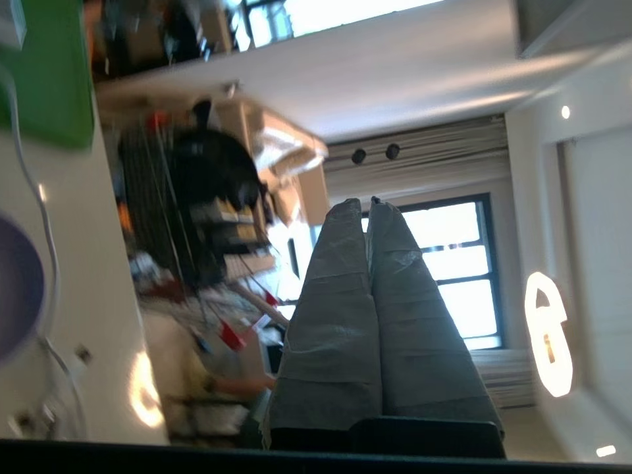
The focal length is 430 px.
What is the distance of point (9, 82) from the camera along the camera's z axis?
601 mm

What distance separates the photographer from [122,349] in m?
0.740

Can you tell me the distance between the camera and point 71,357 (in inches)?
24.92

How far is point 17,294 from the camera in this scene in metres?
0.560

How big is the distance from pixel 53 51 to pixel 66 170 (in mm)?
198

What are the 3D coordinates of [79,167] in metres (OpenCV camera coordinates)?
(-0.397, -0.116, 0.714)

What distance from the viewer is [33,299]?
0.569 m

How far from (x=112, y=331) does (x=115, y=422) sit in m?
0.148

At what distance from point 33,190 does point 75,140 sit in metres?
0.125

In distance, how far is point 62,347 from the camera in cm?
62.0

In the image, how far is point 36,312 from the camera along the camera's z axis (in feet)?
1.862

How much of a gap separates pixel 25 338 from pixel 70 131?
343 millimetres

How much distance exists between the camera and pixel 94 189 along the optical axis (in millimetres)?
737

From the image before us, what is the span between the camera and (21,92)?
624 millimetres

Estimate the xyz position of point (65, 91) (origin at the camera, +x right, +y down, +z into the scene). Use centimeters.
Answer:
(-41.7, -24.1, 70.9)

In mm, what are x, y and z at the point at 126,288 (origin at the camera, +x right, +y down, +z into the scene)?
(-343, 92, 769)
